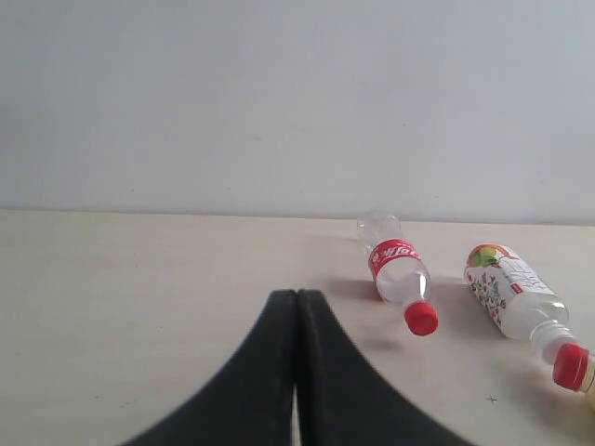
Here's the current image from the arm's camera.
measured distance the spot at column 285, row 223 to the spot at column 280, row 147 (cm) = 11.6
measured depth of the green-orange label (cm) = 47.4
